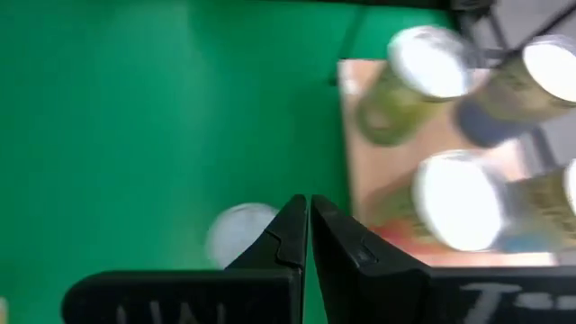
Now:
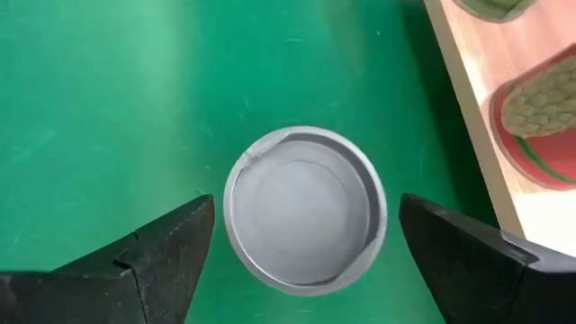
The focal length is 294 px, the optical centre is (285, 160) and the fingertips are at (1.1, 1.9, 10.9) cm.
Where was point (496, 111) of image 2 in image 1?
[366, 207]
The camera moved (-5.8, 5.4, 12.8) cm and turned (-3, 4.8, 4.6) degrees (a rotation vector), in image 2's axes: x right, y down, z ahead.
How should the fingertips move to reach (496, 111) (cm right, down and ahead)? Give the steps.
In image 1: (366, 207)
Lens distortion: small
With the camera's turn undone = (366, 207) rotated by (3, -4.8, -4.6) degrees = (342, 185)
Shift in x = 342 - 496 = -154 px
Pixels from centre = 342 - 285 = 57 px
Depth = (focal length * move right - pixels from centre * move ahead) / shift = (294 * (-5.8) - 57 * 12.8) / (-154) = (-1705.2 - 729.6) / (-154) = -2434.8 / (-154) = 15.8 cm
Right of the camera: about 11.5 cm
Down from the camera: about -2.7 cm
From the fingertips = (right, down, depth) - fingertips = (11.5, -2.7, 15.8) - (1.1, 1.9, 10.9) = (10.4, -4.6, 4.9) cm
Between the fingers? no
